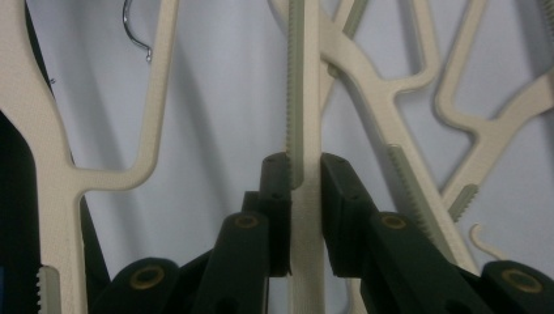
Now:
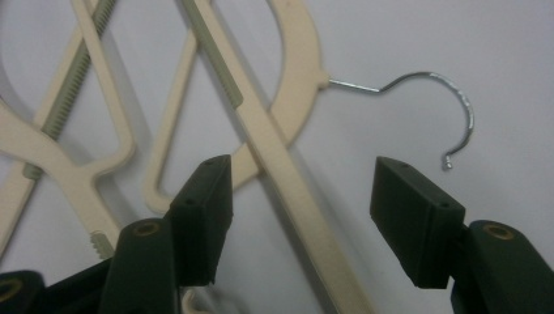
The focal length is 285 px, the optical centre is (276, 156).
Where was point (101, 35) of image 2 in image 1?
out of view
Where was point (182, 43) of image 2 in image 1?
out of view
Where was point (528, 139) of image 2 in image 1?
out of view
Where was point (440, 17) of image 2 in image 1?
out of view
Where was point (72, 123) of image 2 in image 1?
[371, 35]
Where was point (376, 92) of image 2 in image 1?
out of view
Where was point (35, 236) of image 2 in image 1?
[340, 136]
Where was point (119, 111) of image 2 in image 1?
[419, 29]
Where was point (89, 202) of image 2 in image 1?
[392, 115]
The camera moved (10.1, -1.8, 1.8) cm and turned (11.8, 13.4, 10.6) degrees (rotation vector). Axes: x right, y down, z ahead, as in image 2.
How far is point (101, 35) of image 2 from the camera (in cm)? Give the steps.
Match in image 1: out of view, so can't triangulate
Depth by eye ~ 15.0 cm
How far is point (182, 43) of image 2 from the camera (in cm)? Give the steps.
Match in image 1: out of view, so can't triangulate
Depth by eye ~ 15.2 cm
